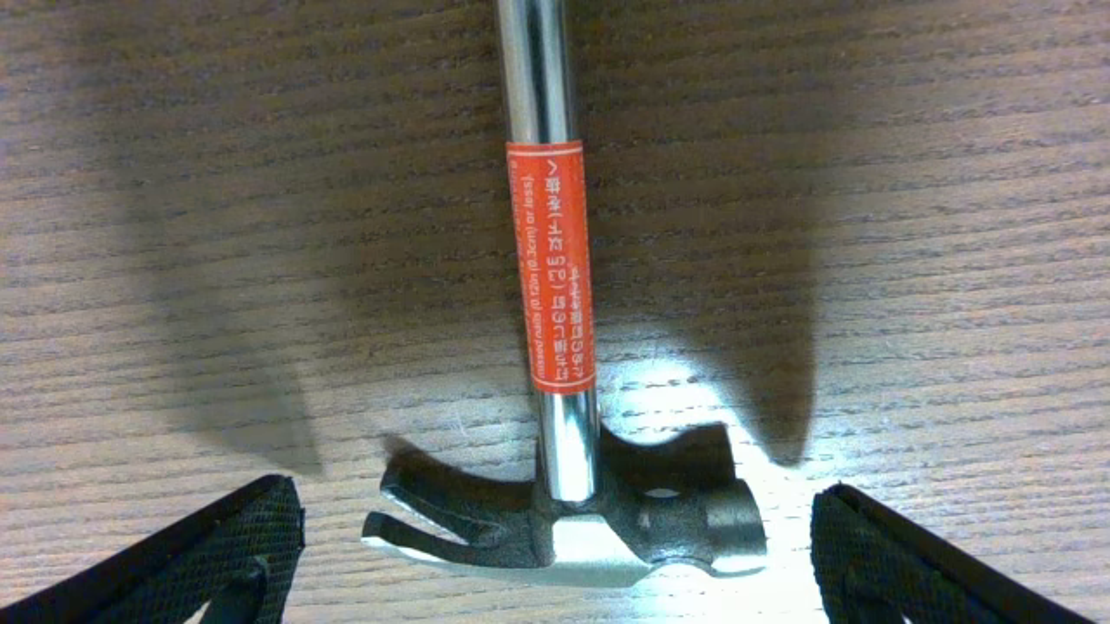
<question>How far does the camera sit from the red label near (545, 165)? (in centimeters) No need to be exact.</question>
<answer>About 7 cm.</answer>
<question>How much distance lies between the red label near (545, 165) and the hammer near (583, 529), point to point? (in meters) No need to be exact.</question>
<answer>Straight line: 0.06 m.</answer>
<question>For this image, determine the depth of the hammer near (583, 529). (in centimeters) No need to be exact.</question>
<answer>I'd estimate 9 cm.</answer>
